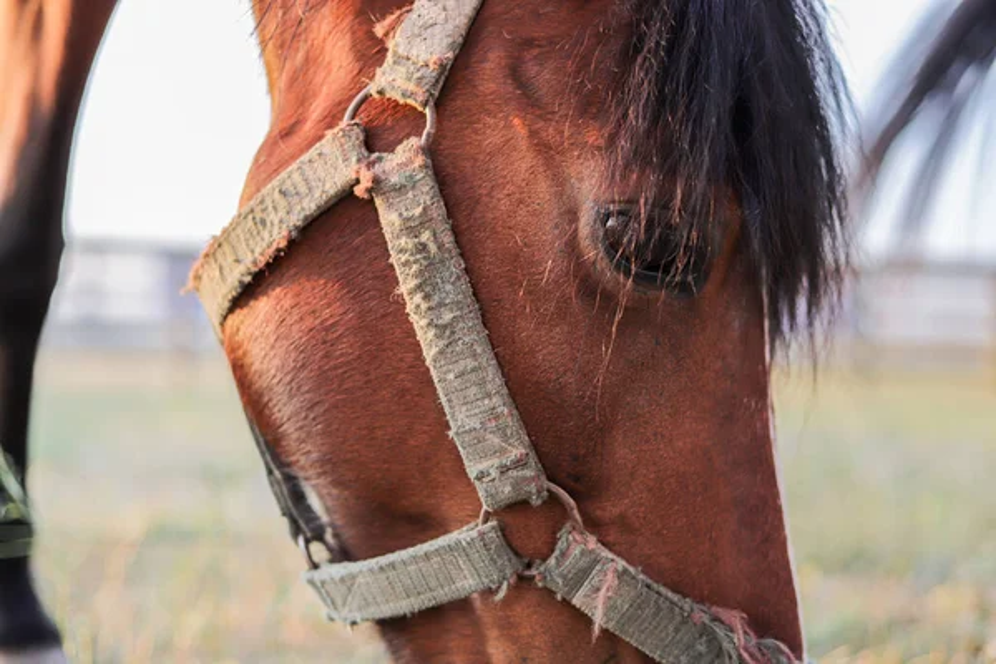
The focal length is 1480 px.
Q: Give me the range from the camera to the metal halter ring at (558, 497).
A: Roughly 76.7 cm.
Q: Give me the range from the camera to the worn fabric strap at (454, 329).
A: Roughly 76.3 cm.
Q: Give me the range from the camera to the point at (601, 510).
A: Roughly 77.1 cm.
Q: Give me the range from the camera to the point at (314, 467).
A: Roughly 81.0 cm.
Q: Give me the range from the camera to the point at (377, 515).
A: Roughly 80.6 cm.
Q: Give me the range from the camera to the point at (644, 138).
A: Roughly 75.9 cm.
